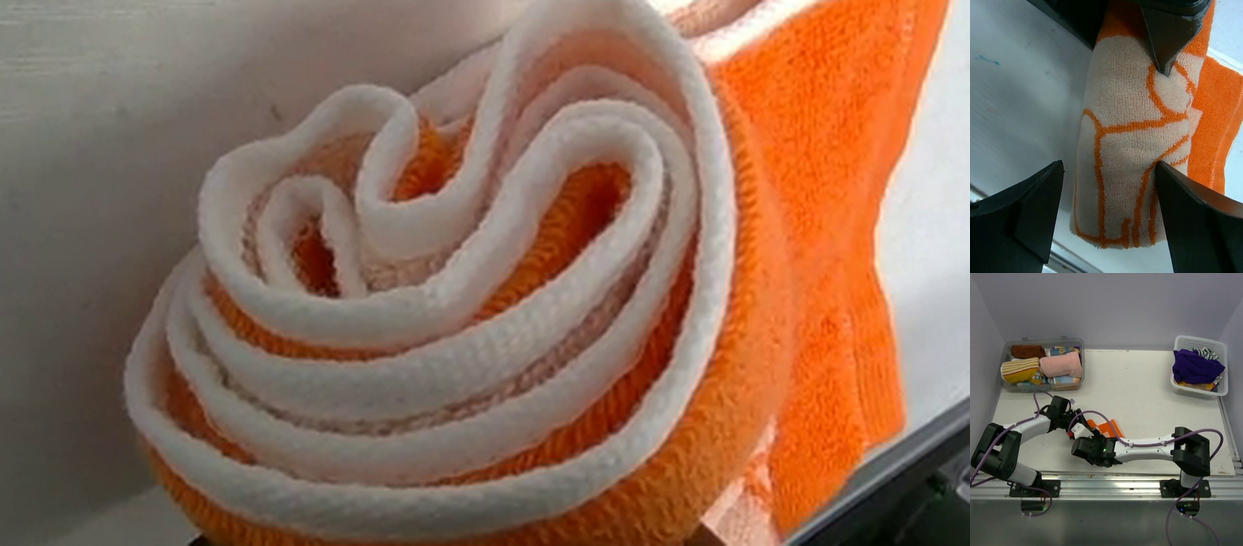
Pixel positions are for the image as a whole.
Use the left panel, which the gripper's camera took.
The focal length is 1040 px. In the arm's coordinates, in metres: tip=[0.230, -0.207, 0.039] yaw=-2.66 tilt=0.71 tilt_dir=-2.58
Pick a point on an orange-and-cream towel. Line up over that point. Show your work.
Orange-and-cream towel: pixel (478, 369)
Going straight down, the gripper lands at: (335, 365)
Gap right in the picture ≈ -0.011 m, after correcting for the viewing angle (in raw pixels, the point is right of the landing spot)
Gap up in the picture ≈ 0.050 m
Picture right, in the arm's axes = (cos(yaw), sin(yaw)) = (cos(-2.66), sin(-2.66)) = (-0.886, -0.463)
Picture up, in the arm's axes = (-sin(yaw), cos(yaw)) = (0.463, -0.886)
Move = gap right · picture right + gap up · picture up = -0.011 · (-0.886, -0.463) + 0.050 · (0.463, -0.886) = (0.033, -0.039) m
Target = tip + move = (0.230, -0.207) + (0.033, -0.039) = (0.263, -0.246) m
Length of the move = √(0.033² + (-0.039)²) = 0.051 m
Lined up already (within 0.02 m)? 0.051 ≥ 0.02, so no
